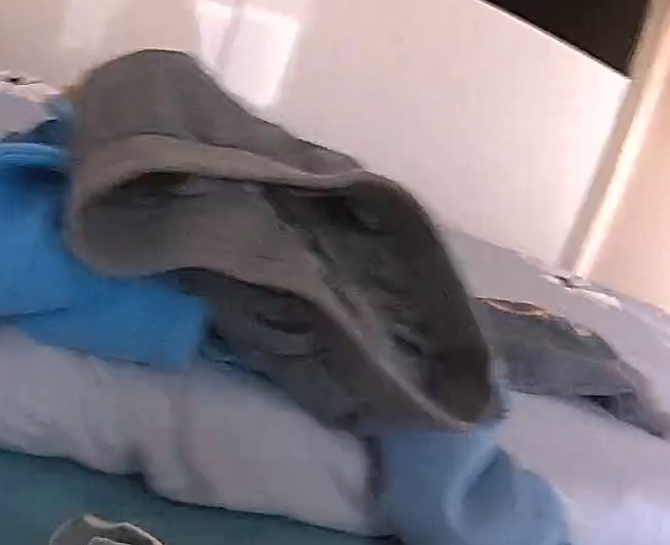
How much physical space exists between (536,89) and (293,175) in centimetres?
169.4

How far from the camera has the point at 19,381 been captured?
320mm

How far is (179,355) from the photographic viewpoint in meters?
0.341

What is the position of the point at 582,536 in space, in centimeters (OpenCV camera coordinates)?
(15.9, 15.4, 43.6)

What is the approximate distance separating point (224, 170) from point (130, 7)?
1397mm

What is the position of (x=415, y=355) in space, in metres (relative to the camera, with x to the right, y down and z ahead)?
(0.041, 0.041, 0.385)

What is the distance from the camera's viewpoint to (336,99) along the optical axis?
1750 millimetres

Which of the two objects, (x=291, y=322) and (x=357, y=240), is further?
(x=357, y=240)

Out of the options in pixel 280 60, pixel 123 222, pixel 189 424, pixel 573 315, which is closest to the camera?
pixel 123 222

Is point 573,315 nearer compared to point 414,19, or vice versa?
point 573,315

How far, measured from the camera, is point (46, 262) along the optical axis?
310 millimetres

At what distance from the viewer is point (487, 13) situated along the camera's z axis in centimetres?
177.9

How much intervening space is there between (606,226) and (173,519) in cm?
352.6

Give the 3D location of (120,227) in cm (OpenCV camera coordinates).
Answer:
(-8.8, -1.9, 30.8)

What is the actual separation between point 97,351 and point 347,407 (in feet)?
0.393

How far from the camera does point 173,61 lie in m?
0.370

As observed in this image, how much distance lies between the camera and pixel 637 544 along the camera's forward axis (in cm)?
46.3

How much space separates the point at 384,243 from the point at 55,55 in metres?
1.382

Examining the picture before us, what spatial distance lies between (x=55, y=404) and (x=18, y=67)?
4.580ft

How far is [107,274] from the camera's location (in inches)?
12.09

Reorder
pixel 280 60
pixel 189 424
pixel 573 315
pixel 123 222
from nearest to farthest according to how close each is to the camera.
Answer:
pixel 123 222 → pixel 189 424 → pixel 573 315 → pixel 280 60

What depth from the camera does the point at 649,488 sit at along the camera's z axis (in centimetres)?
49.7

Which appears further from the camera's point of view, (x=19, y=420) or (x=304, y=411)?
(x=304, y=411)
